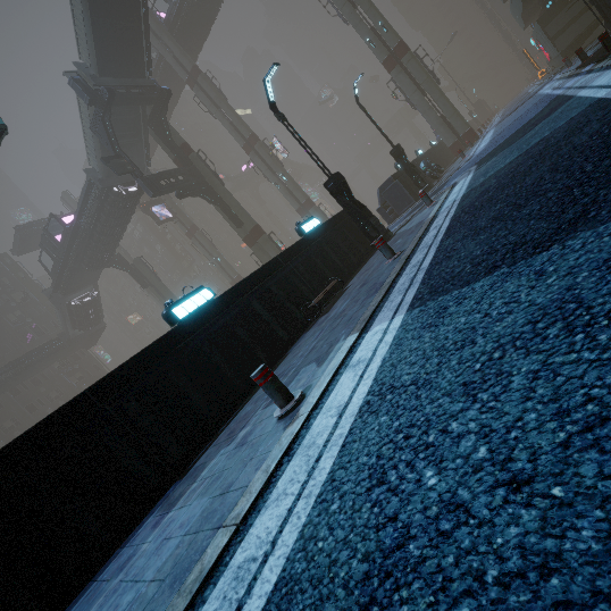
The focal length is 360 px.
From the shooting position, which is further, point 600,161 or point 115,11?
point 115,11

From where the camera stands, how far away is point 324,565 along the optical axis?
1666 millimetres

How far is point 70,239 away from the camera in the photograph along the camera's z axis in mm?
33779

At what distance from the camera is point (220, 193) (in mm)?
31563

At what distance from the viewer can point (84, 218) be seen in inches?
1267

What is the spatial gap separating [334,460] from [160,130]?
34134mm

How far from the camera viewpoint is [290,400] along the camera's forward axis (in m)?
4.25

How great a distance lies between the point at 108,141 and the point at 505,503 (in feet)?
104

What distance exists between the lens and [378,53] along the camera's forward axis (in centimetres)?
3124

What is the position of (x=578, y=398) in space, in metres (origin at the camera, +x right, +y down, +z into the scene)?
(1.08, 0.37, 1.43)

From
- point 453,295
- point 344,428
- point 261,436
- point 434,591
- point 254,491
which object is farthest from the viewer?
point 261,436

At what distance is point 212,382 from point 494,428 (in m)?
5.90

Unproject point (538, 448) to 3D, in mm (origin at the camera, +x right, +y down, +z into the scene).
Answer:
(887, 544, 1366)

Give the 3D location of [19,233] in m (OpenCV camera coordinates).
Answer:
(-36.93, -9.23, 47.19)

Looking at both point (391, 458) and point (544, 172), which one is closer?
point (391, 458)

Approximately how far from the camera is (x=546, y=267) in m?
2.56

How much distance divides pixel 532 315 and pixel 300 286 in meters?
7.94

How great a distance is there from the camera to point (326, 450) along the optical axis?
105 inches

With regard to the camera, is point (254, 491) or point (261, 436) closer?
point (254, 491)

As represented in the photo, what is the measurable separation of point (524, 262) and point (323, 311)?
712 cm

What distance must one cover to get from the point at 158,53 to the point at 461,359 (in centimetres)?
5162

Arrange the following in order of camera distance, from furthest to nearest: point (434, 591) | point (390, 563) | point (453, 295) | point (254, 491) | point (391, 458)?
point (453, 295) > point (254, 491) > point (391, 458) > point (390, 563) > point (434, 591)

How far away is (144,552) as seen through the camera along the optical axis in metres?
3.76
